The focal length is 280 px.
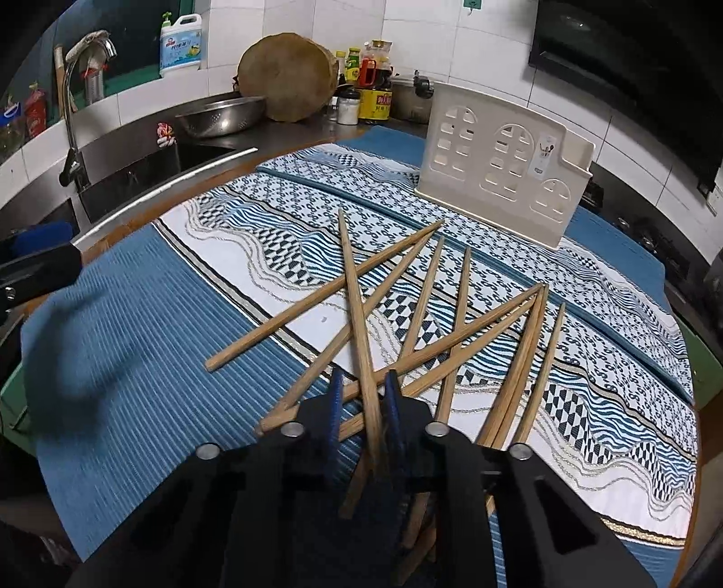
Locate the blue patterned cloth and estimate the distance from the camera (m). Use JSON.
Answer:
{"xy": [136, 326], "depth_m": 0.156}

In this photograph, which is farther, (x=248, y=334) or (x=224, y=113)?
(x=224, y=113)

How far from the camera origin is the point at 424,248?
239 millimetres

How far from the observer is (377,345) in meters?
0.167

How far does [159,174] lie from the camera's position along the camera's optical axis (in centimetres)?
41.1

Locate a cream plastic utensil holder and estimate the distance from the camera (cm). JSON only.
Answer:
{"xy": [502, 163], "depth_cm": 23.6}

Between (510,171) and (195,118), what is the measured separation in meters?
0.732

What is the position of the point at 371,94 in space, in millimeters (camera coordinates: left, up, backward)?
(-33, 625, -641)

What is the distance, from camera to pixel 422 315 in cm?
17.9

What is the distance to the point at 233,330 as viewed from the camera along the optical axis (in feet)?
0.540

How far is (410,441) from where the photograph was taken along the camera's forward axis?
7.7 centimetres

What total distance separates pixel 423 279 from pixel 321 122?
2.405 ft

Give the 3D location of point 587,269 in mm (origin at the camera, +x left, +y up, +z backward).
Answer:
(-275, 46, -252)

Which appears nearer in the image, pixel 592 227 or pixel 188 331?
pixel 188 331

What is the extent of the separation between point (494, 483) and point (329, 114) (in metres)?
0.942

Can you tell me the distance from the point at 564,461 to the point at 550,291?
0.512 ft

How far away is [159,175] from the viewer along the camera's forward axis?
41.1cm

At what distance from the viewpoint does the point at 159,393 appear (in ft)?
0.421

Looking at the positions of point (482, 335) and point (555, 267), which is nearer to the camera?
point (482, 335)
